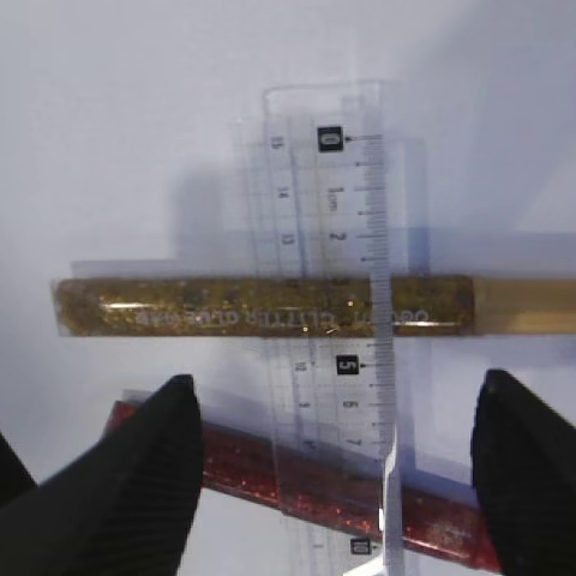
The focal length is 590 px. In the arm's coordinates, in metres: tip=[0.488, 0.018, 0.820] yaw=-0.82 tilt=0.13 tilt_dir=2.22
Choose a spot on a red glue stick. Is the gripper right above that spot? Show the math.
Red glue stick: at (315, 486)
Spot straight below the gripper: (340, 355)
Error right in the picture: about -0.005 m
Error up in the picture: about -0.038 m
Picture right, in the arm's axes = (cos(yaw), sin(yaw)) = (cos(-0.82), sin(-0.82)) = (0.682, -0.731)
Picture up, in the arm's axes = (-sin(yaw), cos(yaw)) = (0.731, 0.682)
Move = error right * picture right + error up * picture up = -0.005 * (0.682, -0.731) + (-0.038) * (0.731, 0.682) = (-0.031, -0.022) m
Goal = tip + move = (0.488, 0.018) + (-0.031, -0.022) = (0.457, -0.004) m
Distance to move = sqrt((-0.031)^2 + (-0.022)^2) = 0.038 m
Lined up (within 0.02 m)? 0.038 >= 0.02, so no
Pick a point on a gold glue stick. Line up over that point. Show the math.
Gold glue stick: at (315, 306)
Spot straight below the gripper: (340, 355)
Error right in the picture: about -0.005 m
Error up in the picture: about 0.010 m
Picture right, in the arm's axes = (cos(yaw), sin(yaw)) = (cos(-0.82), sin(-0.82)) = (0.682, -0.731)
Picture up, in the arm's axes = (-sin(yaw), cos(yaw)) = (0.731, 0.682)
Move = error right * picture right + error up * picture up = -0.005 * (0.682, -0.731) + 0.010 * (0.731, 0.682) = (0.004, 0.010) m
Goal = tip + move = (0.488, 0.018) + (0.004, 0.010) = (0.492, 0.028) m
Distance to move = sqrt(0.004^2 + 0.010^2) = 0.011 m
Lined up before moving (within 0.02 m)? 0.011 < 0.02, so yes
